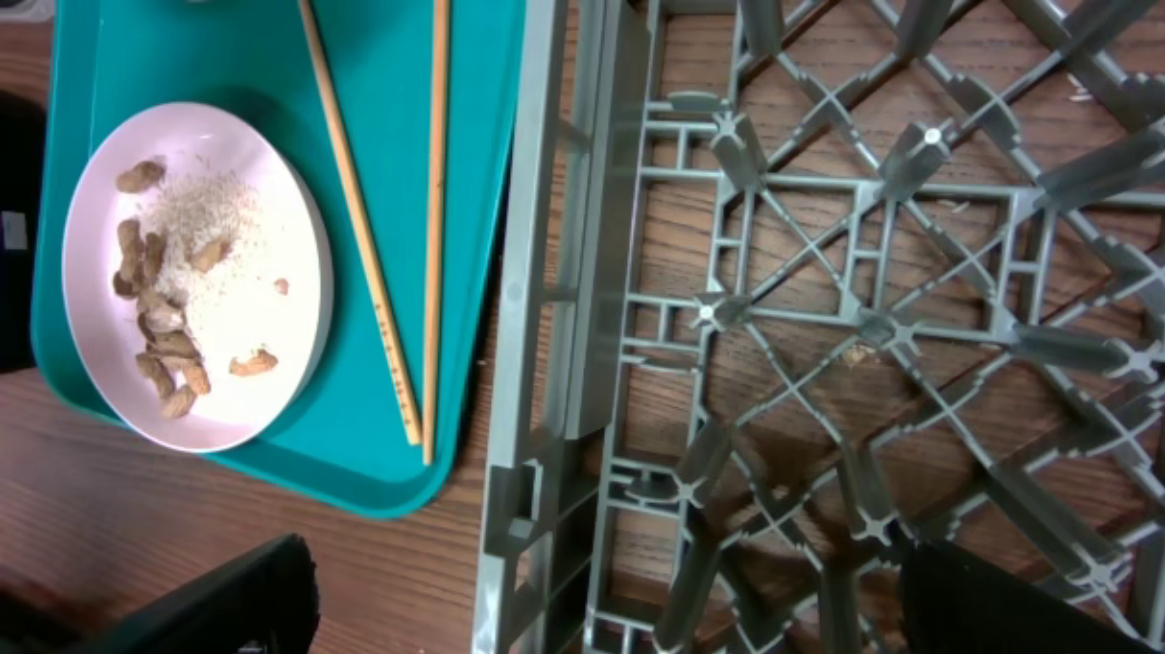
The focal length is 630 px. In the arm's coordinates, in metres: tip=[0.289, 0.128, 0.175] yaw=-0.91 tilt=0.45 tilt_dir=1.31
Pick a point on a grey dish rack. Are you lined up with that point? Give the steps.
Grey dish rack: at (557, 631)
Where the gripper would land: (729, 395)
Error right in the picture ≈ -0.063 m
Error up in the picture ≈ -0.094 m
Picture right, in the arm's axes = (cos(yaw), sin(yaw)) = (cos(-0.91), sin(-0.91)) = (0.614, -0.790)
Picture up, in the arm's axes = (-sin(yaw), cos(yaw)) = (0.790, 0.614)
Move = error right * picture right + error up * picture up = -0.063 * (0.614, -0.790) + (-0.094) * (0.790, 0.614) = (-0.113, -0.008) m
Target = tip + move = (0.289, 0.128) + (-0.113, -0.008) = (0.176, 0.120) m
Length of the move = sqrt((-0.113)^2 + (-0.008)^2) = 0.113 m
Lined up (within 0.02 m)? 0.113 >= 0.02, so no
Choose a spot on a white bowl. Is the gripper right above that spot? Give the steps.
White bowl: at (189, 135)
Where the gripper would land: (729, 395)
Error right in the picture ≈ -0.296 m
Error up in the picture ≈ 0.131 m
Picture right, in the arm's axes = (cos(yaw), sin(yaw)) = (cos(-0.91), sin(-0.91)) = (0.614, -0.790)
Picture up, in the arm's axes = (-sin(yaw), cos(yaw)) = (0.790, 0.614)
Move = error right * picture right + error up * picture up = -0.296 * (0.614, -0.790) + 0.131 * (0.790, 0.614) = (-0.078, 0.314) m
Target = tip + move = (0.289, 0.128) + (-0.078, 0.314) = (0.211, 0.442) m
Length of the move = sqrt((-0.078)^2 + 0.314^2) = 0.324 m
Lined up (within 0.02 m)? 0.324 >= 0.02, so no
